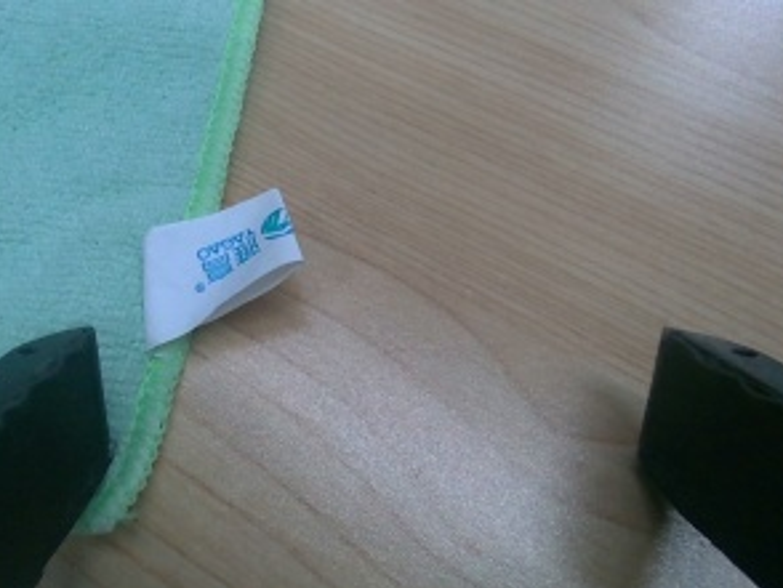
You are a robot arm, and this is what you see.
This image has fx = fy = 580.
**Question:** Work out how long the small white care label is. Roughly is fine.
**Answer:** Approximately 1 in

